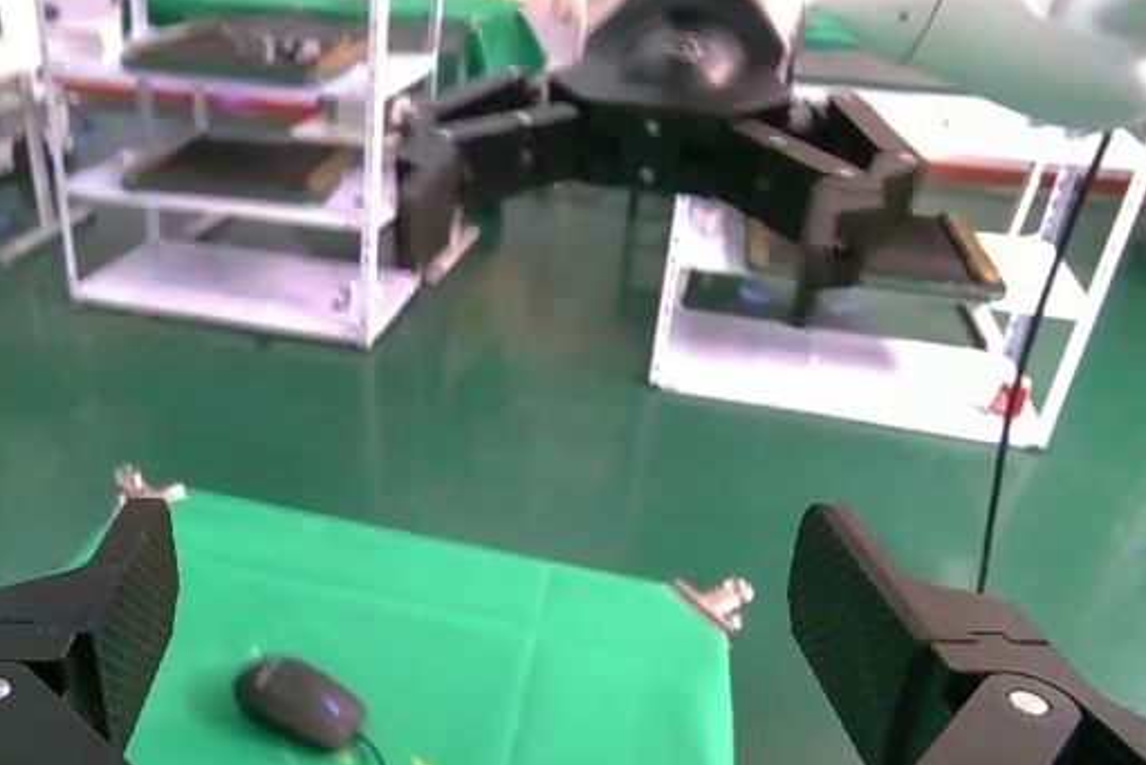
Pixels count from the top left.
Panning which way, left or right, would carry the mouse out of view before it ever reaches the centre?
[A] right
[B] left
A
Suppose a half-photo thumbnail must include the mouse. Which half, right or left, should it show?
[A] left
[B] right
A
